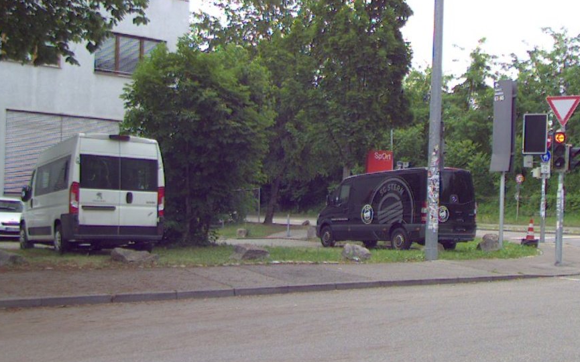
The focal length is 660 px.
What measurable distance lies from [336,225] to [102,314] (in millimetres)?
13650

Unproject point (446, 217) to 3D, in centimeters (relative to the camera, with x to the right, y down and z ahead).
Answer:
(430, 97, 1820)

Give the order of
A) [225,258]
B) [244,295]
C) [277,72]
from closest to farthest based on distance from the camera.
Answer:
[244,295]
[225,258]
[277,72]

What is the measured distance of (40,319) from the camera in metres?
7.83

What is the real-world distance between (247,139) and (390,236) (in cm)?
524

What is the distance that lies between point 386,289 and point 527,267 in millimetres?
4973

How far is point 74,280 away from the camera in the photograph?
9960 mm

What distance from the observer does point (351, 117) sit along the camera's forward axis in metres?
26.4

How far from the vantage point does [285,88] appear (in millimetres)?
27364

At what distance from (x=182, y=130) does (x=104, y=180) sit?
142 inches

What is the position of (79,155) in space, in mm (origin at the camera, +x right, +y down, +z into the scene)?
(-4281, -502, 13336)

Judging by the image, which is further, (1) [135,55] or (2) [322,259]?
(1) [135,55]

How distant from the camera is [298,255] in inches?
568

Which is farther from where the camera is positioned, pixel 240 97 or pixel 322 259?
pixel 240 97

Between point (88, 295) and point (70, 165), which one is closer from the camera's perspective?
point (88, 295)

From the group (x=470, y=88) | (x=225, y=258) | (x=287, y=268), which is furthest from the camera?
(x=470, y=88)

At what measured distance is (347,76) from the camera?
29.5 m

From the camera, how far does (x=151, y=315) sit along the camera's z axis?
8133 millimetres

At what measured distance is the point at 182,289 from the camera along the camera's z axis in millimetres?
10121

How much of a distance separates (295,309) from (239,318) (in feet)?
3.37

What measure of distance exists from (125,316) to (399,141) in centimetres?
5062

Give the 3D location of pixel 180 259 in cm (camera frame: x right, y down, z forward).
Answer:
(-218, 149, 1294)

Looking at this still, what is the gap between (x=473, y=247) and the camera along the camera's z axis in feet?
58.6
